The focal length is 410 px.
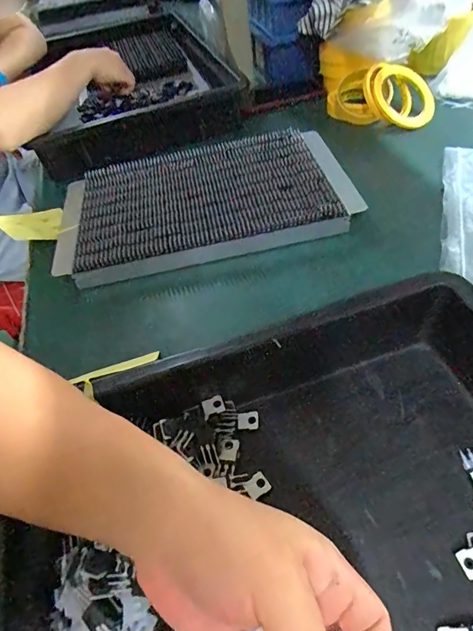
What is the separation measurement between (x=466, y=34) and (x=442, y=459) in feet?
2.597

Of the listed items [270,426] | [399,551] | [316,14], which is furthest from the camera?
[316,14]

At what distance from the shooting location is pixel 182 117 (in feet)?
2.368

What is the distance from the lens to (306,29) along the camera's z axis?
75.9 centimetres

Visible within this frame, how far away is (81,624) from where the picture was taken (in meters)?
0.246

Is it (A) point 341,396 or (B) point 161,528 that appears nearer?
(B) point 161,528

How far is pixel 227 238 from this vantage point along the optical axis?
48.7cm

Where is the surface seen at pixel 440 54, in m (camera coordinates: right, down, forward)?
(0.377, -0.483, 0.762)

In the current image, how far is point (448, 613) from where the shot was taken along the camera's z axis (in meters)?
0.249

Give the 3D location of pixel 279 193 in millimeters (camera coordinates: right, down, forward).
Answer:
(55, -156, 527)

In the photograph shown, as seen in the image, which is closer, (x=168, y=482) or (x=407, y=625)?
(x=168, y=482)

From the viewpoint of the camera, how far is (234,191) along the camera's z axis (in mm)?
550

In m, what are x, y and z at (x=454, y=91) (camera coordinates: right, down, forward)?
(0.389, -0.398, 0.734)

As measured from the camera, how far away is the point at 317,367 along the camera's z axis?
1.197 ft

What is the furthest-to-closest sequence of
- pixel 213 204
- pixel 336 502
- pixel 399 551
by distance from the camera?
pixel 213 204 → pixel 336 502 → pixel 399 551

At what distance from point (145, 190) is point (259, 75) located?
531mm

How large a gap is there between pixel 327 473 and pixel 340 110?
2.051ft

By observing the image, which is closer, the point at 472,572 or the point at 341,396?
the point at 472,572

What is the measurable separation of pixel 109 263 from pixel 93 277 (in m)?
0.028

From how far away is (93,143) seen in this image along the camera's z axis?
64.7 centimetres

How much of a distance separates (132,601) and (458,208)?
516 mm

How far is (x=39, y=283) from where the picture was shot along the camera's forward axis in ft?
1.588

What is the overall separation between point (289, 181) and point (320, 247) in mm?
116
